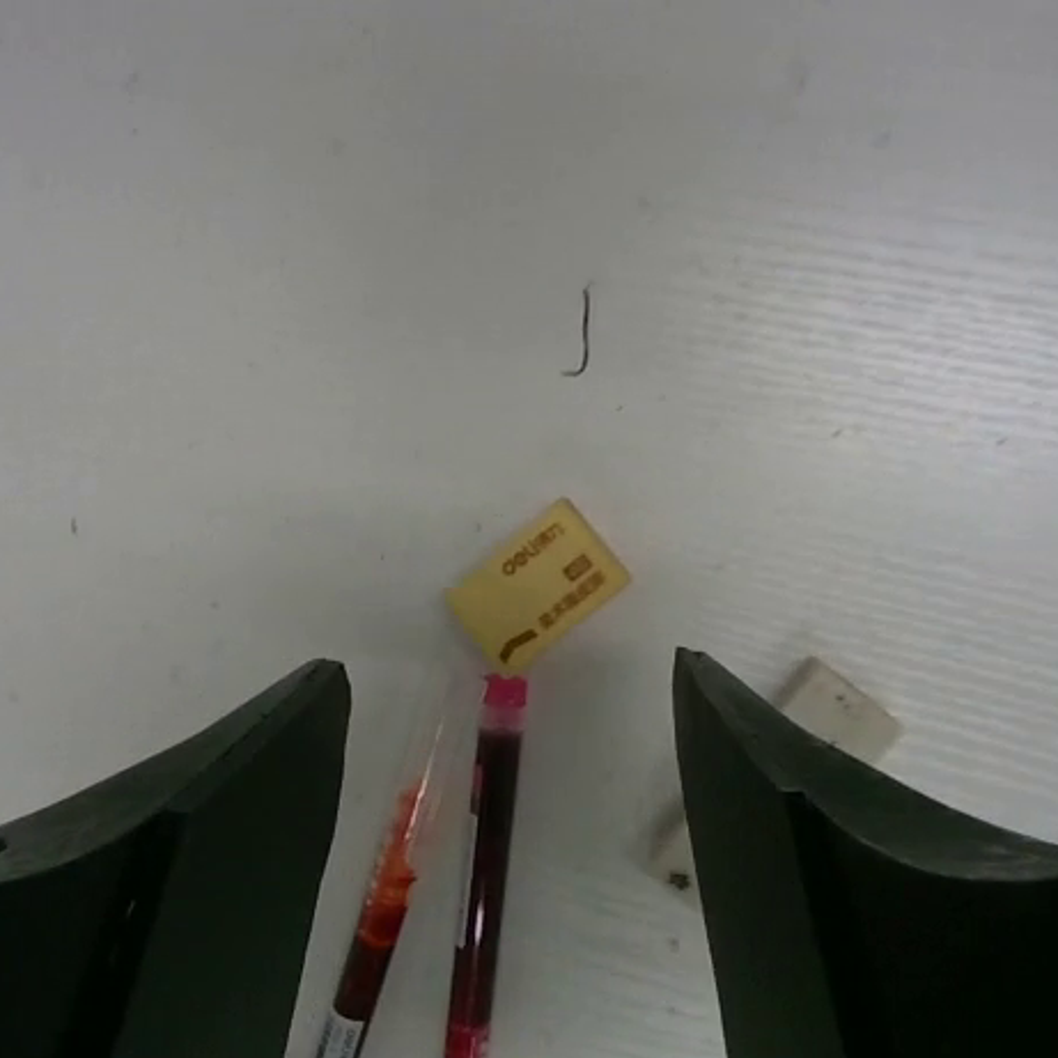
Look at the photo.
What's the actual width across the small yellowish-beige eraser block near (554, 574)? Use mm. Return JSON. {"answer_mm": 22}
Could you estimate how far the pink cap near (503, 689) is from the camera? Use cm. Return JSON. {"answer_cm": 19.2}
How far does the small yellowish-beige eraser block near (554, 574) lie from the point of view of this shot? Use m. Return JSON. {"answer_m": 0.183}
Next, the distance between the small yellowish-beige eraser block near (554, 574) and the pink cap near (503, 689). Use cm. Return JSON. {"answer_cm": 2.8}
